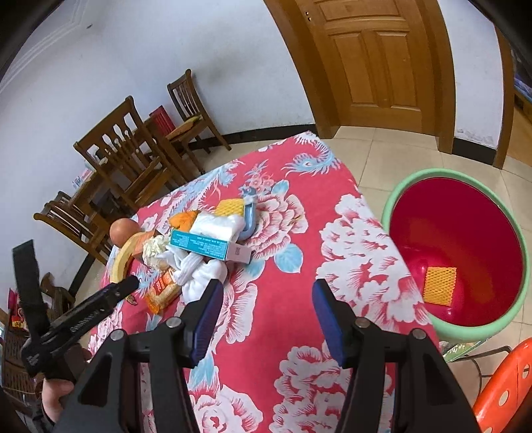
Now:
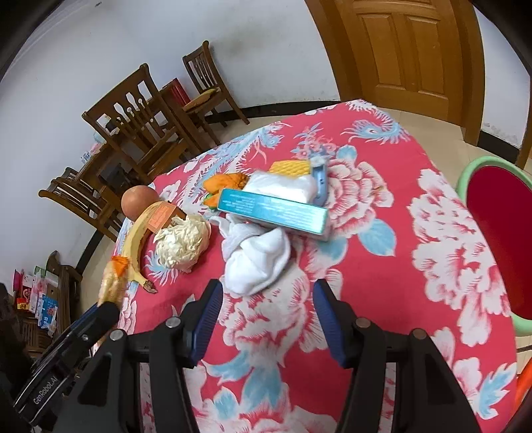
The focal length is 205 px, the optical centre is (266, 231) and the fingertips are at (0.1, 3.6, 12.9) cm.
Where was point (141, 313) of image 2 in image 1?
[126, 321]
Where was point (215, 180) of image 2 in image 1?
[177, 217]
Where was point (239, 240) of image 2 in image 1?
[188, 267]
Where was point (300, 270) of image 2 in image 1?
[230, 285]
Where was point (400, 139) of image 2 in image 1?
[331, 168]
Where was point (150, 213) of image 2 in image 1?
[132, 241]
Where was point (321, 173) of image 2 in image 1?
[251, 209]
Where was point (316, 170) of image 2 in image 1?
[248, 207]
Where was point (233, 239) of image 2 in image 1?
[184, 266]
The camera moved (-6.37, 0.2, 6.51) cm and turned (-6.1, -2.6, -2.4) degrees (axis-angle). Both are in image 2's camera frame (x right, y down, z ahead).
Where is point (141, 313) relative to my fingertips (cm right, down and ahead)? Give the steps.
In image 1: (126, 321)
Lens distortion: too large to triangulate
Estimated depth ≈ 22.2 cm
Right of the camera ≈ -16.8 cm
Down from the camera ≈ 11.0 cm
Offset = (right, down, depth) - fingertips = (-16.8, 11.0, 22.2) - (0.1, 3.6, 12.9) = (-16.9, 7.4, 9.3) cm
Between the fingers? no
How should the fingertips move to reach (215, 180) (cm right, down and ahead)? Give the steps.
In image 1: (177, 217)
Lens distortion: too large to triangulate
Estimated depth ≈ 24.5 cm
Right of the camera ≈ -6.4 cm
Down from the camera ≈ -6.4 cm
Offset = (right, down, depth) - fingertips = (-6.4, -6.4, 24.5) - (0.1, 3.6, 12.9) = (-6.5, -10.0, 11.6) cm
Between the fingers? no
